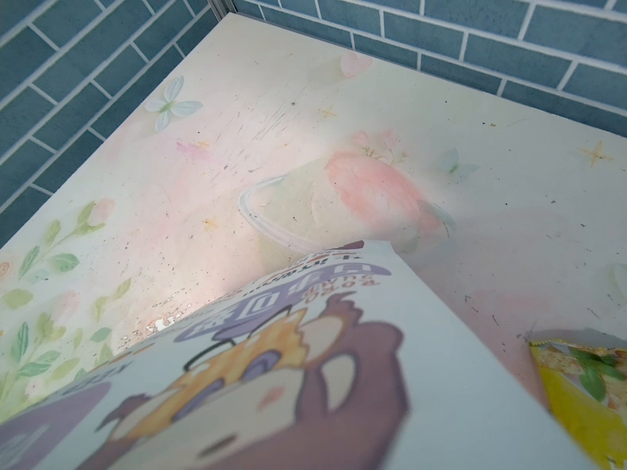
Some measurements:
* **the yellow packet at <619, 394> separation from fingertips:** 9.1 inches
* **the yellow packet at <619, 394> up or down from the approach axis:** down
